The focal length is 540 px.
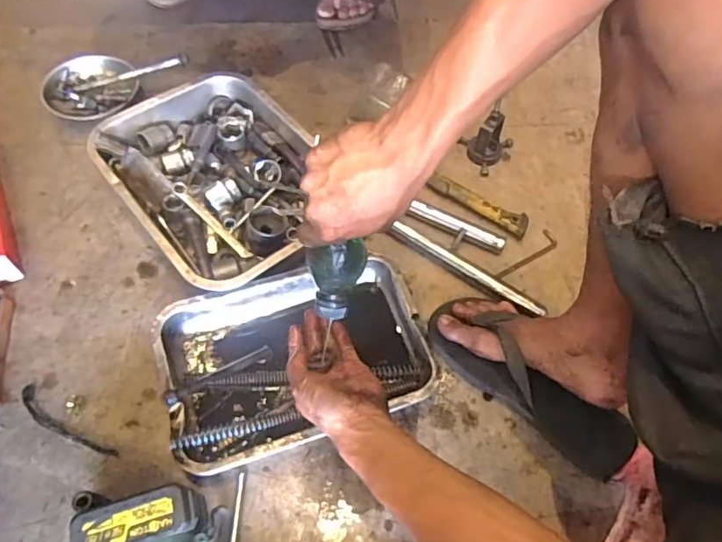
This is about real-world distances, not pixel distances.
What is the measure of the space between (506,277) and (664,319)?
42.2cm

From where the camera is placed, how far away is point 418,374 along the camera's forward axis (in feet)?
2.156

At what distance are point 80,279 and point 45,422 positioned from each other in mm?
196

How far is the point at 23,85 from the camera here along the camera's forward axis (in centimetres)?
97.1

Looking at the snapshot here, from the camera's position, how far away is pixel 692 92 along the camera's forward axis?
0.269 m

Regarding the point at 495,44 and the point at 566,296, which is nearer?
the point at 495,44

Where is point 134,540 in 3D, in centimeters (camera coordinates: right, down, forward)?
(-21.0, 25.1, 51.1)

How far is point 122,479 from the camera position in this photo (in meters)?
0.609

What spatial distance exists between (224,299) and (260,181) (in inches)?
8.01

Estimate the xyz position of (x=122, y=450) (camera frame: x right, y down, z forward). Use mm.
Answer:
(-271, 205, 628)

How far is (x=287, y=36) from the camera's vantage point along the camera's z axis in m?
1.053

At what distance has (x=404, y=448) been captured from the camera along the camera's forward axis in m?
0.442

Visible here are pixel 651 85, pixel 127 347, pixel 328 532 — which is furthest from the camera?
pixel 127 347

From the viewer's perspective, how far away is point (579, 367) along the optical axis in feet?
1.879

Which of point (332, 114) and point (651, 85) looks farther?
point (332, 114)

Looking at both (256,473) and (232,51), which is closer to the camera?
(256,473)

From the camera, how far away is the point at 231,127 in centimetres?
86.9

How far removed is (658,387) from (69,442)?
0.612 metres

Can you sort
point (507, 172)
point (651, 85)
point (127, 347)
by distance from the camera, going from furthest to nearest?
point (507, 172), point (127, 347), point (651, 85)

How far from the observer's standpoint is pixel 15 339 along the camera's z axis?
27.73 inches

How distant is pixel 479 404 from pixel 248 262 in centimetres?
34.5

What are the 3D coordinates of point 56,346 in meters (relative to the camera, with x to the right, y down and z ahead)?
(-0.382, 0.095, 0.702)

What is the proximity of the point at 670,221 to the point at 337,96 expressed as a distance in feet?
2.376
